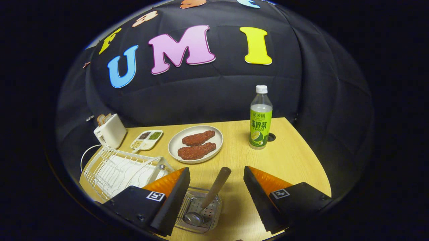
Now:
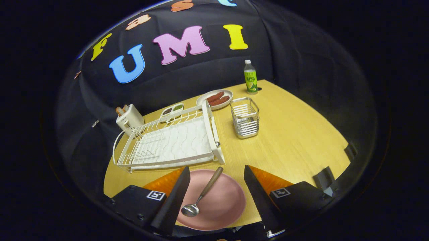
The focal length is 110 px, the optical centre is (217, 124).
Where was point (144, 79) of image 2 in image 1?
[134, 88]
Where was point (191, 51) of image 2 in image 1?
[188, 60]
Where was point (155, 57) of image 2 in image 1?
[147, 63]
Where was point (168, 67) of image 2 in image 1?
[159, 78]
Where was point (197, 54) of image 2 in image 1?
[196, 64]
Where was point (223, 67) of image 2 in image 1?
[229, 88]
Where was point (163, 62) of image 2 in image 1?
[153, 71]
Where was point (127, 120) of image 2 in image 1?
[102, 134]
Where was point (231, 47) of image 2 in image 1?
[247, 59]
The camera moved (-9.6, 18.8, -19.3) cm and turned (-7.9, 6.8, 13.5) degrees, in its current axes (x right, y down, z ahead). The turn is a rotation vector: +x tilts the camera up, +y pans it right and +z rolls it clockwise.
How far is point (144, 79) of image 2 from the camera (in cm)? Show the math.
Match in image 1: (134, 88)
Lens distortion: too large to triangulate
Depth by eye ≈ 58.2 cm
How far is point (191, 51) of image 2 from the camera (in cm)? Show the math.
Match in image 1: (188, 60)
Lens distortion: too large to triangulate
Depth by eye ≈ 55.2 cm
